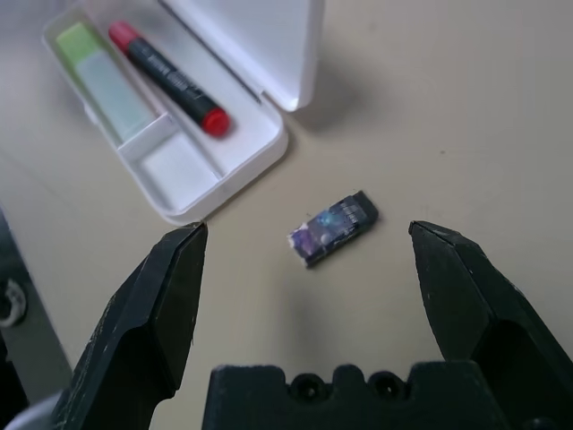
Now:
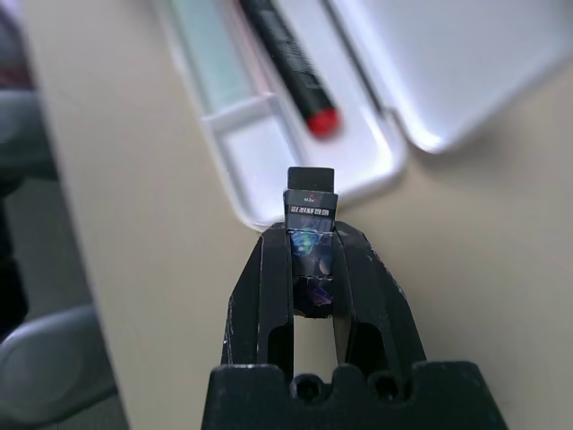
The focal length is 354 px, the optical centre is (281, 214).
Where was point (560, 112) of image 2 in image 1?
[406, 55]
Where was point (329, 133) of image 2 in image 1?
[225, 131]
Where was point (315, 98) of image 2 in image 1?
[202, 105]
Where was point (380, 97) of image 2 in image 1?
[253, 87]
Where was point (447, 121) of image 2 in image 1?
[296, 80]
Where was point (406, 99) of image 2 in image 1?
[270, 80]
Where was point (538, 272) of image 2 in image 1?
[429, 180]
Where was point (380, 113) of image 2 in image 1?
[258, 100]
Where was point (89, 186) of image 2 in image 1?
[36, 237]
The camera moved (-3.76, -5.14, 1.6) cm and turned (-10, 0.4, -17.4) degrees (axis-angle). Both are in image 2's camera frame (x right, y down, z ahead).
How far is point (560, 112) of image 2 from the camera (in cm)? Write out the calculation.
In image 1: (406, 55)
Lens distortion: small
Corrected for the turn = (406, 55) rotated by (10, -0.4, 17.4) degrees = (470, 26)
Disparity in x = 470 - 560 = -90 px
Pixels from centre = 470 - 281 = 189 px
Depth = (focal length · move right - pixels from centre · move ahead) / disparity = (354 · (-3.76) - 189 · 1.6) / (-90) = (-1331.04 - 302.4) / (-90) = -1633.44 / (-90) = 18.1 cm
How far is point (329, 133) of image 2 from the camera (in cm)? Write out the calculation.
In image 1: (225, 131)
Lens distortion: small
Corrected for the turn = (225, 131) rotated by (10, -0.4, 17.4) degrees = (258, 49)
Disparity in y = 49 - 133 = -84 px
Pixels from centre = 49 - 214 = -165 px
Depth = (focal length · move down - pixels from centre · move ahead) / disparity = (354 · (-5.14) - (-165) · 1.6) / (-84) = (-1819.56 - (-264)) / (-84) = -1555.56 / (-84) = 18.5 cm
